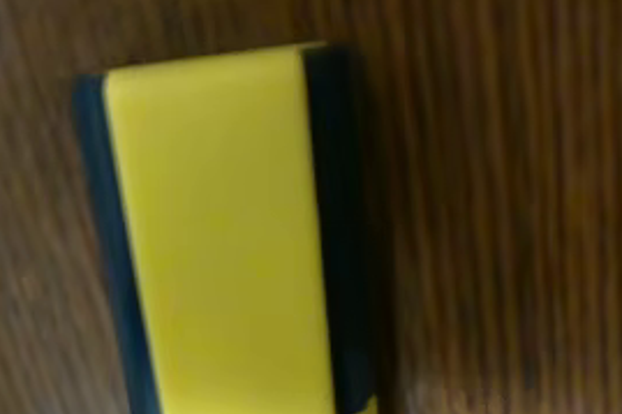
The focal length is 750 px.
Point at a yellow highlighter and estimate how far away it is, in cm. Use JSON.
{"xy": [218, 135], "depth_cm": 6.1}
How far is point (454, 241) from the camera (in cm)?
8.1
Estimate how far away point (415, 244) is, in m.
0.081
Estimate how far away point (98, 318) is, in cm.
8.4
